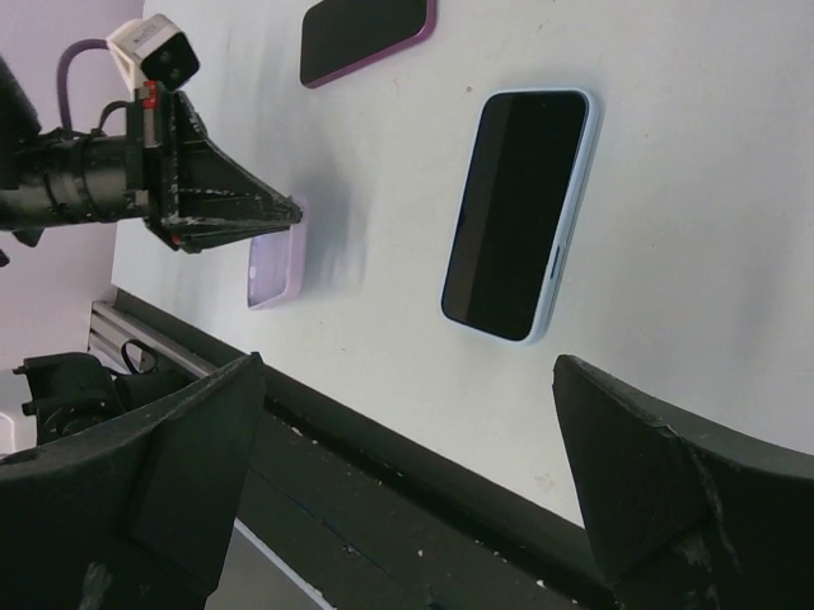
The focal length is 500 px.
Question: does the gripper need to shift right to line up with the phone case at pixel (564, 231)
Answer: Yes

Question: Side offset from my fingertips to the lilac case at pixel (422, 34)? Give it in cm.
Answer: Right: 0.9 cm

Question: How far forward along the tool axis does the phone case at pixel (564, 231) sit relative to the gripper's fingertips? Give it in cm.
Answer: 12.7 cm

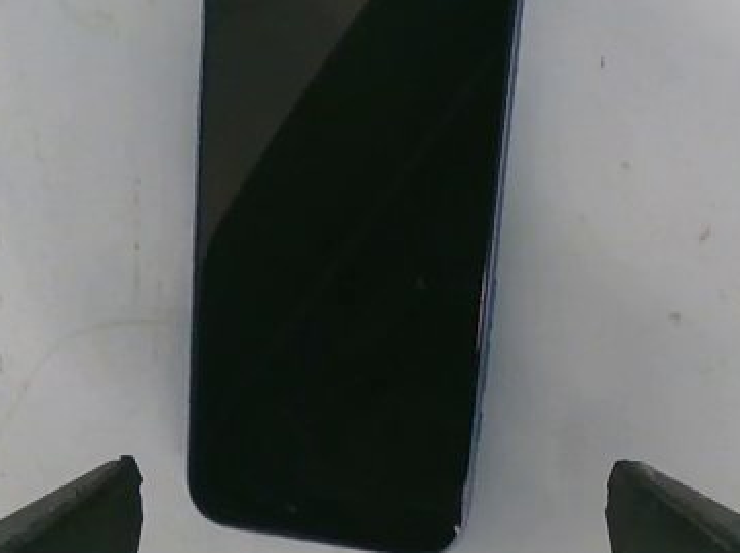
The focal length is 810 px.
Question: How far forward along the tool axis does the phone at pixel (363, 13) sit relative to the gripper's fingertips? Give it in cm.
Answer: 9.3 cm

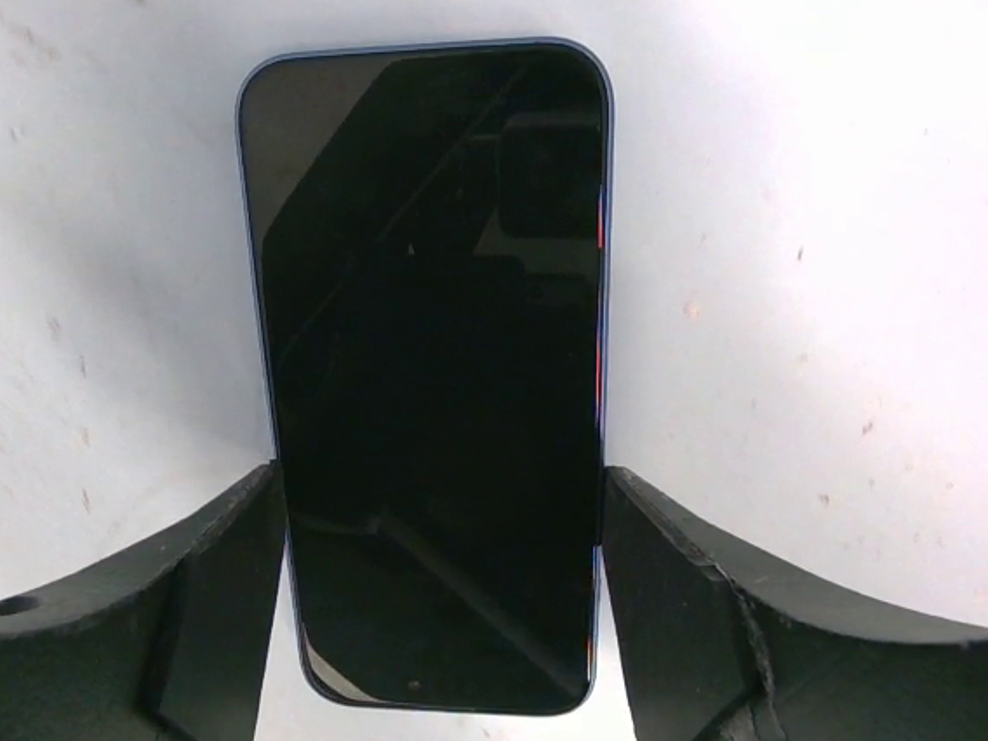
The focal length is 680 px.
Question: How far forward along the tool axis does the phone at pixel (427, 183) sit relative to the gripper's fingertips? Give it in cm.
Answer: 3.5 cm

